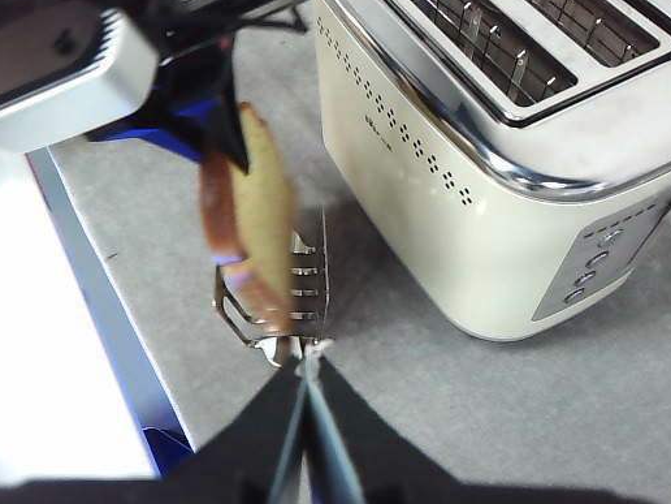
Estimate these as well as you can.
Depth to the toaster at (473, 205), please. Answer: about 0.298 m
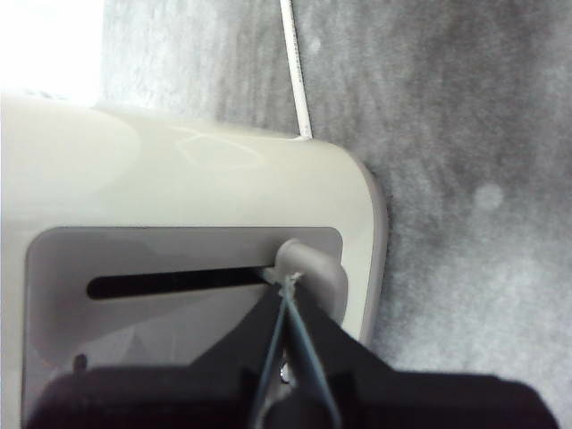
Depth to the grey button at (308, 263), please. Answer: about 0.137 m
